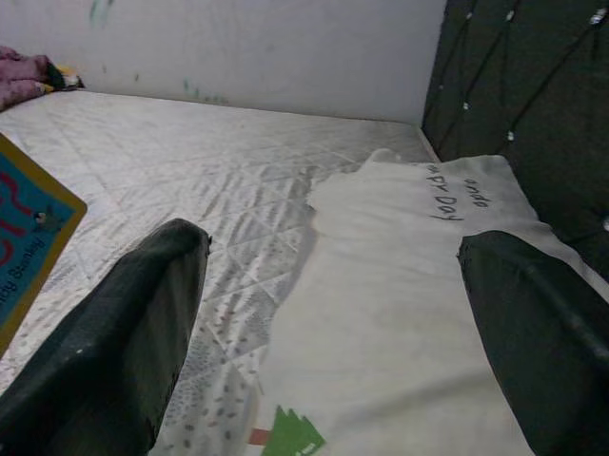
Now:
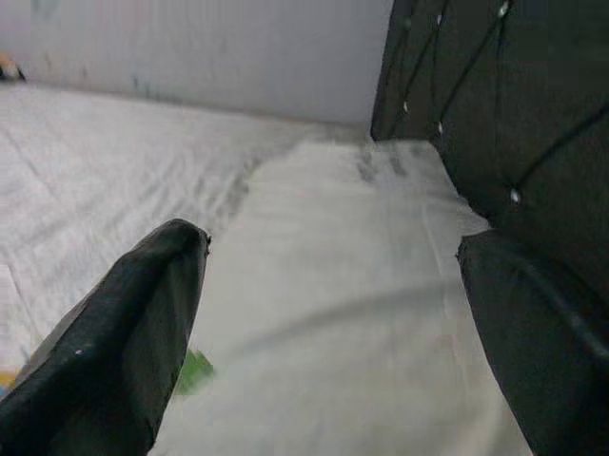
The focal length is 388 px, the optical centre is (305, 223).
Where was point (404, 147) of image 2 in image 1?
[476, 165]
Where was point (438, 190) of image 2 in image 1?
[524, 221]
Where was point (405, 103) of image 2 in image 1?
[466, 103]
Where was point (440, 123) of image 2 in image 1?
[511, 133]
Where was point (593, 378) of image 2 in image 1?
on the gripper
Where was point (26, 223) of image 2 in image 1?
[102, 243]
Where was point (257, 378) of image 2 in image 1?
out of view
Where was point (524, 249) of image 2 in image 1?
on the gripper
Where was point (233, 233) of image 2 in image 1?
[313, 271]
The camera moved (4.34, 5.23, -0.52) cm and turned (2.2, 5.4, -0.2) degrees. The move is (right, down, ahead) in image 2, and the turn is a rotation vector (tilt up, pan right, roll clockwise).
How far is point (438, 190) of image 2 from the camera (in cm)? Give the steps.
Same point in image 1: (524, 221)
Lens distortion: small
Corrected for the turn = (524, 221) rotated by (-2.2, -5.4, 0.2) degrees = (478, 236)
Parallax in y = 236 - 190 = 46 px
Pixels from centre = 236 - 223 = 13 px
Depth = (focal length * move down - pixels from centre * move ahead) / parallax = (388 * 5.23 - 13 * (-0.52)) / 46 = (2029.24 - (-6.76)) / 46 = 2036 / 46 = 44.3 cm
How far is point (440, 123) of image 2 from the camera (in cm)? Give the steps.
Same point in image 1: (511, 133)
Lens distortion: small
Corrected for the turn = (511, 133) rotated by (-2.2, -5.4, 0.2) degrees = (465, 153)
Parallax in y = 153 - 123 = 30 px
Pixels from centre = 153 - 223 = -70 px
Depth = (focal length * move down - pixels from centre * move ahead) / parallax = (388 * 5.23 - (-70) * (-0.52)) / 30 = (2029.24 - 36.4) / 30 = 1992.84 / 30 = 66.4 cm
